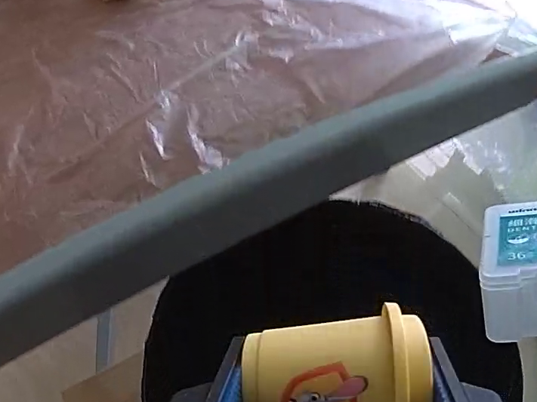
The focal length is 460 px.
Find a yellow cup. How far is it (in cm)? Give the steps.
Pixel: (335, 388)
Opposite edges: (241, 378), (432, 373)
Apparent span = √((432 − 241)² + (378 − 373)²) = 191 px
Physical span ≈ 4.3 cm
Depth = focal length × physical span ÷ apparent span = 460 × 4.3 ÷ 191 = 10.4 cm
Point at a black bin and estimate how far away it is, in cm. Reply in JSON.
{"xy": [188, 324], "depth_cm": 27.2}
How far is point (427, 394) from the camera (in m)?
0.10
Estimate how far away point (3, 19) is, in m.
0.20
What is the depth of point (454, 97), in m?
0.18
